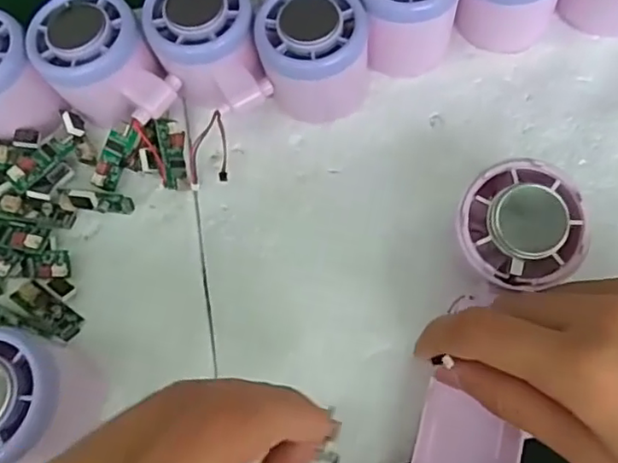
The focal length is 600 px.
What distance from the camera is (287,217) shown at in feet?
1.03

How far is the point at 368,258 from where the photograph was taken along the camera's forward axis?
0.30 m

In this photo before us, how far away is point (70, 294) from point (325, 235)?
13.2 centimetres

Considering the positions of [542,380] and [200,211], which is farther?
[200,211]

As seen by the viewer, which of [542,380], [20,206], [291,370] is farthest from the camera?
[20,206]

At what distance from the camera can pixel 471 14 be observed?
0.34 metres

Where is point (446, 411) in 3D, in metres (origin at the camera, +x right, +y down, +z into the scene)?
(0.060, 0.079, 0.265)

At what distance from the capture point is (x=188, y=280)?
31.3cm

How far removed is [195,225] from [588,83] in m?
0.23

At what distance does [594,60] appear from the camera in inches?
12.75

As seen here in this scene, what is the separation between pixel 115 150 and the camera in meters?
0.32

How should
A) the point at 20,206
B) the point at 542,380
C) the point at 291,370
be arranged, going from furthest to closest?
the point at 20,206 > the point at 291,370 > the point at 542,380

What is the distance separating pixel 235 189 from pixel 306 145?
0.05 m

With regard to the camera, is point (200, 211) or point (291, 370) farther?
point (200, 211)

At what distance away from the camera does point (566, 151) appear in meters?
0.31

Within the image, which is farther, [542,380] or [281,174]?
[281,174]

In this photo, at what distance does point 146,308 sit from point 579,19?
0.941 feet

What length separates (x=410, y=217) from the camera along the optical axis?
30.4cm

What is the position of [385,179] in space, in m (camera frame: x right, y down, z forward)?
(0.041, -0.028, 0.313)

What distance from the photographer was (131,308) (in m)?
0.31

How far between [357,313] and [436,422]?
62 millimetres

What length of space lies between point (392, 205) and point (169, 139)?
12.4 centimetres

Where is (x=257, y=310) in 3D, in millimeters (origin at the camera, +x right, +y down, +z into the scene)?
(-26, 40, 303)
